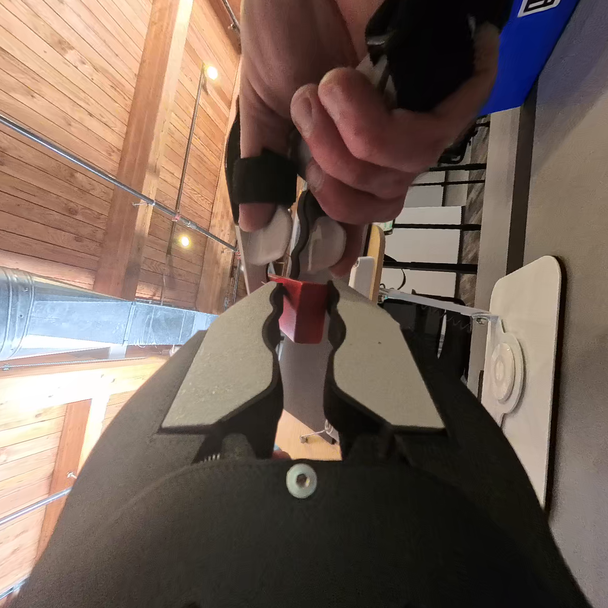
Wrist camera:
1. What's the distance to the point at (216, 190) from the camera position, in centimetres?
358.5 centimetres
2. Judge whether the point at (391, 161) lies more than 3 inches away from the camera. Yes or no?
Yes
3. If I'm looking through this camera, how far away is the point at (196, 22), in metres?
3.004 metres
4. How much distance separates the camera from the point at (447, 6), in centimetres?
6.6 centimetres
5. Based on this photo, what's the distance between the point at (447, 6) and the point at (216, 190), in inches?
158.9 inches
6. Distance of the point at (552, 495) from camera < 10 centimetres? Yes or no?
No
